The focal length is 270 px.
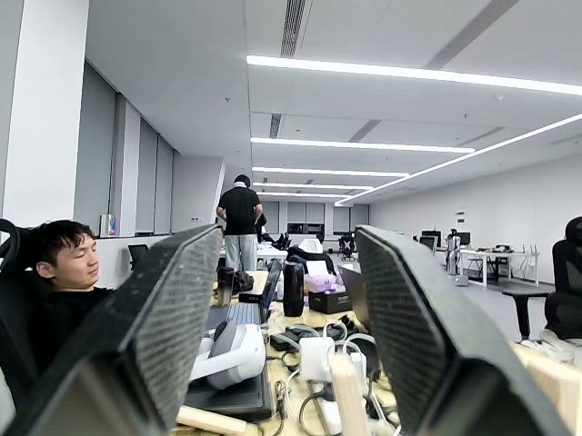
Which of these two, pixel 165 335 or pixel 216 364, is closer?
pixel 165 335

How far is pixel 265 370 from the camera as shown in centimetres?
63.9

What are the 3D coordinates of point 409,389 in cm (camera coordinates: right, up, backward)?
(2.9, -4.0, -6.6)

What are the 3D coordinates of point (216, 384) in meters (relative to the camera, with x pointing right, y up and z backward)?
(-0.143, -0.316, -0.544)

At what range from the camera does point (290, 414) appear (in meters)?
0.524

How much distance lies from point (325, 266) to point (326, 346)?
70.6 cm

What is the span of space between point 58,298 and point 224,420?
737mm

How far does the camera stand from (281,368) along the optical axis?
2.279ft

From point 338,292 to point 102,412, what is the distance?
1231mm

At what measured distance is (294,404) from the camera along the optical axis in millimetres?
551

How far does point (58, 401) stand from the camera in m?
0.043

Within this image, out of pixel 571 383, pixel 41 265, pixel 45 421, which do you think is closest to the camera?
pixel 45 421

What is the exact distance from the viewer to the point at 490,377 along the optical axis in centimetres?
5.0

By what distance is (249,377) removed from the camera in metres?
0.565

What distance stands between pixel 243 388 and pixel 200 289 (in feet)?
1.913

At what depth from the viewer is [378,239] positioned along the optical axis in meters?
0.079

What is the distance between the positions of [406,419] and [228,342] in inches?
22.70

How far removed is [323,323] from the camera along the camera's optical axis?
106.7 centimetres

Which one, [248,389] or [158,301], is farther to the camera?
[248,389]

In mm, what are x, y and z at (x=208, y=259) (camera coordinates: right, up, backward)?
(-25, -11, -85)

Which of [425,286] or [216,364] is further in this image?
[216,364]

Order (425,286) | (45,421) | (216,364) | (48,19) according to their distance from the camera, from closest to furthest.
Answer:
(45,421), (425,286), (216,364), (48,19)
